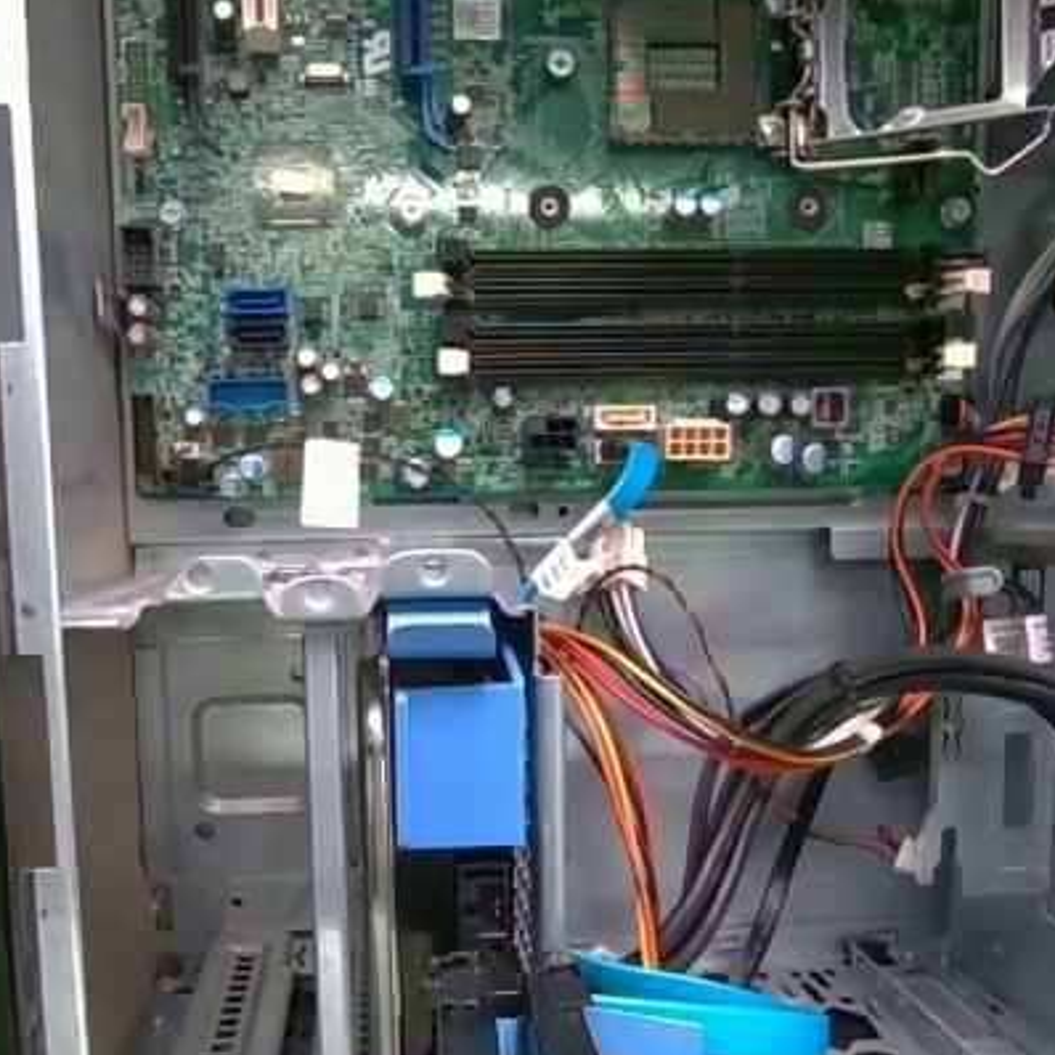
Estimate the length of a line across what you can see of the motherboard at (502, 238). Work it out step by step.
Real size ≈ 25.0 cm
Edge pixels: (120, 238), (971, 238)
Apparent size = 971 - 120 = 851 px
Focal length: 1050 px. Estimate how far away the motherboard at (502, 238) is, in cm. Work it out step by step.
Depth = focal length × real size / apparent size = 1050 × 25.0 / 851 = 30.8 cm
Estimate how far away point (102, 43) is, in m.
0.292
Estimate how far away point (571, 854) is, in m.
0.333
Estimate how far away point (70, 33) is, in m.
0.262
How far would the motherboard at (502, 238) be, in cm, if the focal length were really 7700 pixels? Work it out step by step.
Depth = focal length × real size / apparent size = 7700 × 25.0 / 851 = 226.2 cm
